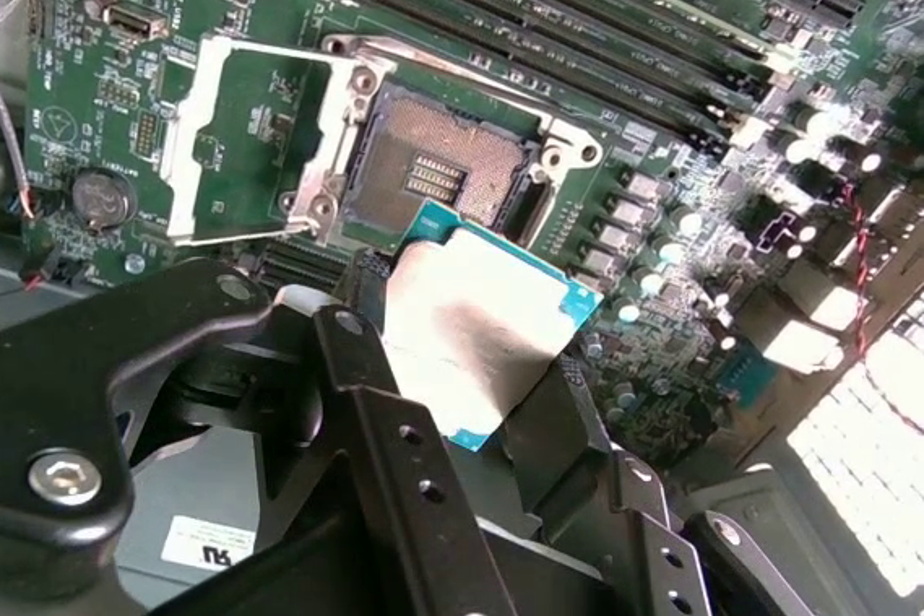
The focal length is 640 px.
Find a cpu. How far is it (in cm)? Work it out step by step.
Pixel: (478, 327)
Opposite edges: (394, 269), (539, 378)
Apparent span = √((539 − 394)² + (378 − 269)²) = 181 px
Actual span ≈ 4.3 cm
Depth = focal length × actual span / apparent span = 640 × 4.3 / 181 = 15.2 cm
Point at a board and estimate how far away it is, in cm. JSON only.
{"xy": [82, 77], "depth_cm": 21.6}
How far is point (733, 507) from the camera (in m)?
0.238
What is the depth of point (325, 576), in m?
0.071
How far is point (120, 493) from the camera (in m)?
0.066
